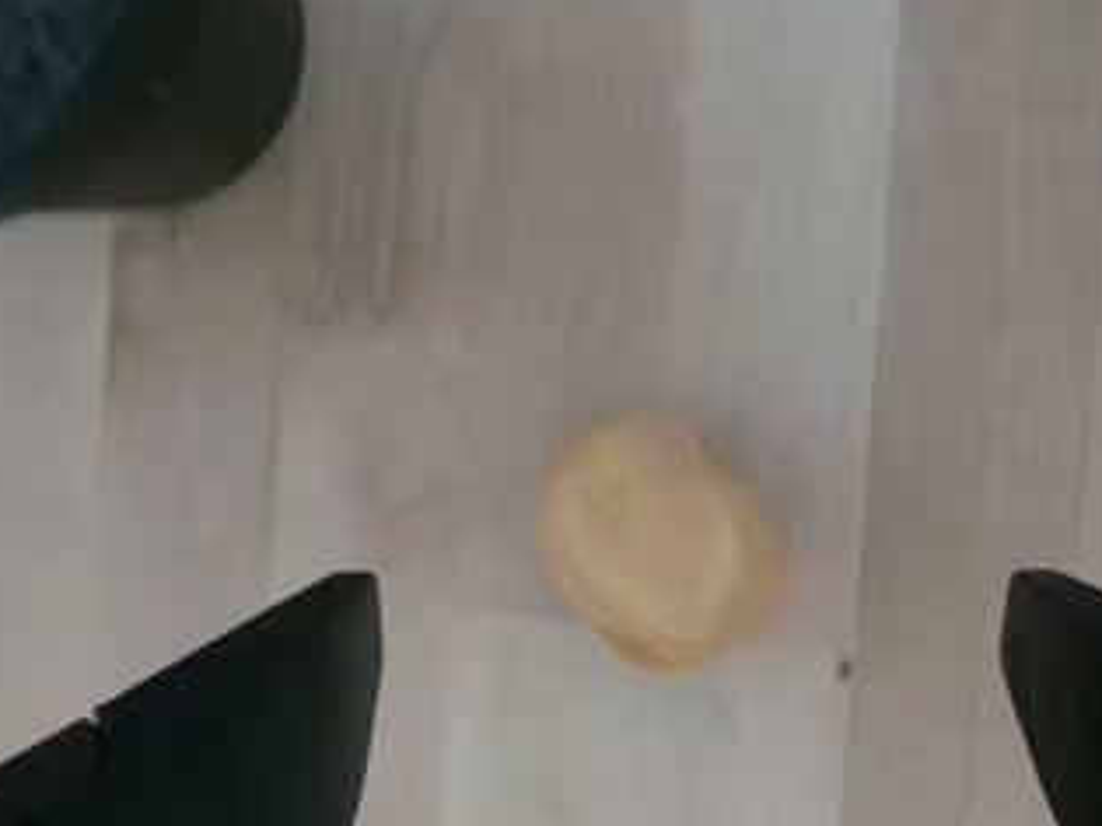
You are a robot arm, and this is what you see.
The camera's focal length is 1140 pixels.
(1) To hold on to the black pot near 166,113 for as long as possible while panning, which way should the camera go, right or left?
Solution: left
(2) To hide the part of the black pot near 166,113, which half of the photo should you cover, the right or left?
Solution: left
